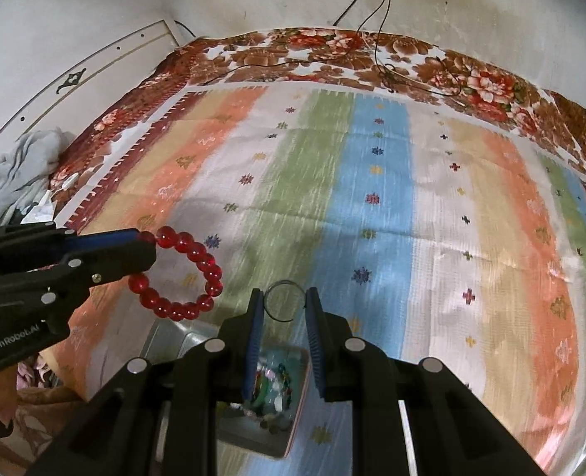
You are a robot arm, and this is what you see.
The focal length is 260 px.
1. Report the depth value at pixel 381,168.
about 14.7 inches
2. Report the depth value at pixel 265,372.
about 8.4 inches
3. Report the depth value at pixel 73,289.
about 3.0 inches
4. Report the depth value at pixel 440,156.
about 15.3 inches
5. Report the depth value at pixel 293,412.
about 7.7 inches
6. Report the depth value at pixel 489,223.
about 11.8 inches
